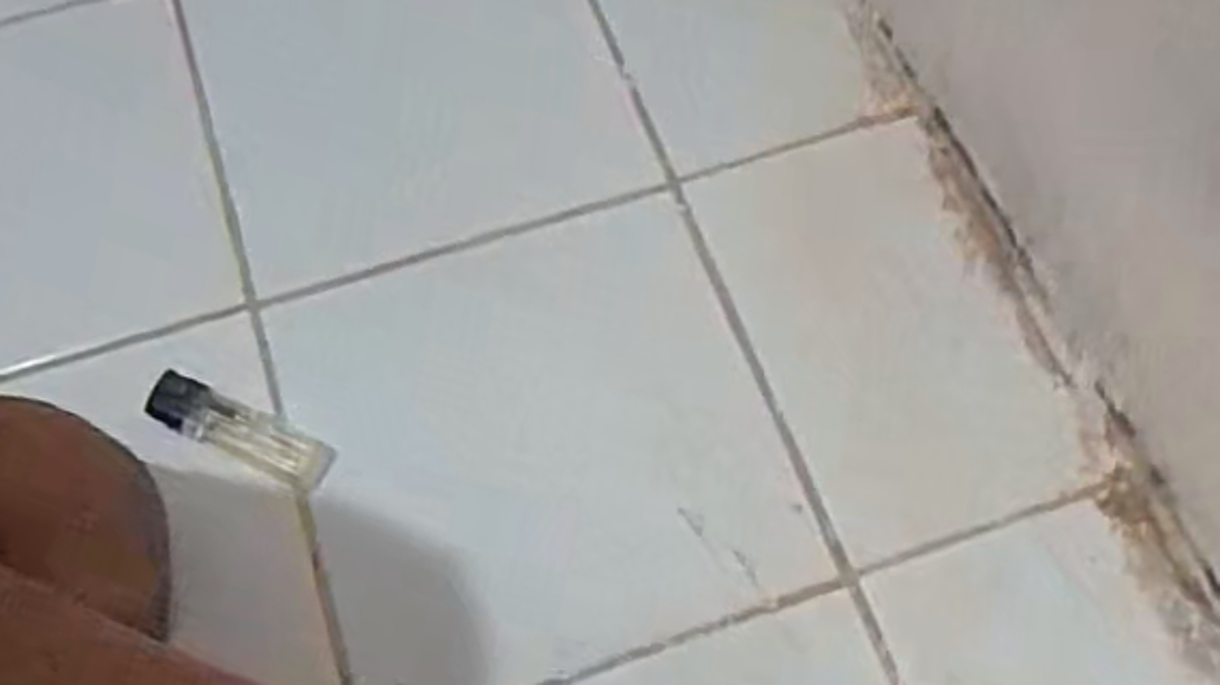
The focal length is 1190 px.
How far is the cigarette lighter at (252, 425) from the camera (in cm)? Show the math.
Edges: (151, 389), (327, 473)
True size: about 8.1 cm
Size in pixels = sqrt((327 - 151)^2 + (473 - 389)^2) = 195 px
Depth = focal length * true size / size in pixels = 1190 * 8.1 / 195 = 49.4 cm
